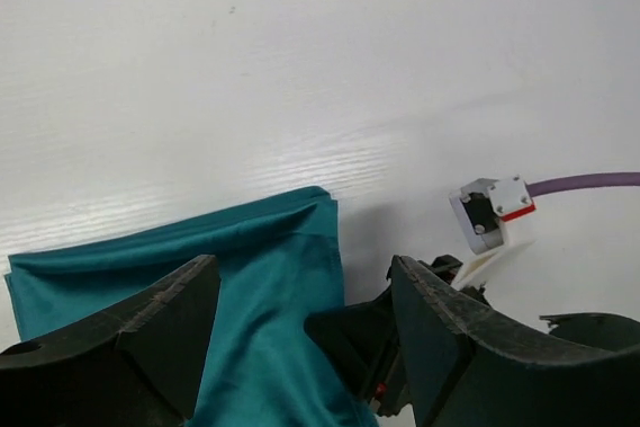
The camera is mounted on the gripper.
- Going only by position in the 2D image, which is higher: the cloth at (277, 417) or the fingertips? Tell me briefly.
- The fingertips are higher in the 2D image.
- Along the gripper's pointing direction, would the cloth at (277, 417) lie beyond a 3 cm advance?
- no
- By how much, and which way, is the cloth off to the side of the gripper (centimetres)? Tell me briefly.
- 2.9 cm left to line up with the cloth.
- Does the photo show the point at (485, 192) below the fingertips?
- No.
